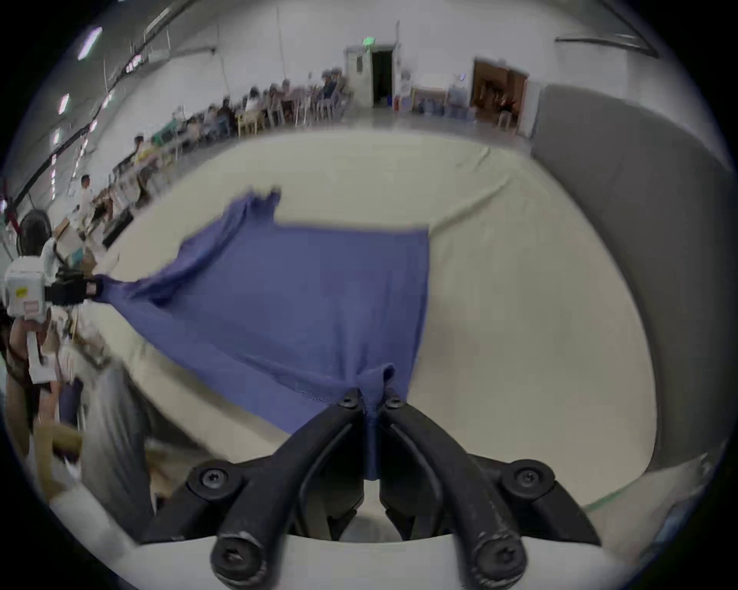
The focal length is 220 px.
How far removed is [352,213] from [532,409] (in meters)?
0.459

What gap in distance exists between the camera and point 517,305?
0.287m

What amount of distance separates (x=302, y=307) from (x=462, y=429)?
0.825 feet

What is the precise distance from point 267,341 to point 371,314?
14.1 cm

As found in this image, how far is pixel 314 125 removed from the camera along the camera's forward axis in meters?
3.445

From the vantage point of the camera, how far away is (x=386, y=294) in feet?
0.823

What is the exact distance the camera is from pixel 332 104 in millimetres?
3588

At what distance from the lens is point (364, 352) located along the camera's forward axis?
0.251 metres

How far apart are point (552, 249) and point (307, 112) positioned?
19.074 feet

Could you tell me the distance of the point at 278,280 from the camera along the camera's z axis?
1.049 ft

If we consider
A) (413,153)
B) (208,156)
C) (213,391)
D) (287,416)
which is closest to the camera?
(287,416)

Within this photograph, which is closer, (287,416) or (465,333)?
(287,416)

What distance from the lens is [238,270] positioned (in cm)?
33.7

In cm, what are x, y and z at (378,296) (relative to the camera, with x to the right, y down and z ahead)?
(1.1, 0.2, 25.3)

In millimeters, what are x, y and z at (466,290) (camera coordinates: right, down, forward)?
(146, -8, 309)

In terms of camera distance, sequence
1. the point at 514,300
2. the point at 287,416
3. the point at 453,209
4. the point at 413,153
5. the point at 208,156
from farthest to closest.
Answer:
the point at 208,156
the point at 413,153
the point at 453,209
the point at 514,300
the point at 287,416

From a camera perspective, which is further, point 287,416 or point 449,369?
point 449,369

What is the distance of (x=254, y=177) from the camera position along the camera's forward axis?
0.622 meters

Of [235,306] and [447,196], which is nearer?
[235,306]

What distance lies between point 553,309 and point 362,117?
207.99 inches

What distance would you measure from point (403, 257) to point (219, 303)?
0.298 meters

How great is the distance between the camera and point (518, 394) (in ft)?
0.681

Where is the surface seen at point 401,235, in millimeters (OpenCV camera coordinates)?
(56, -106, 373)
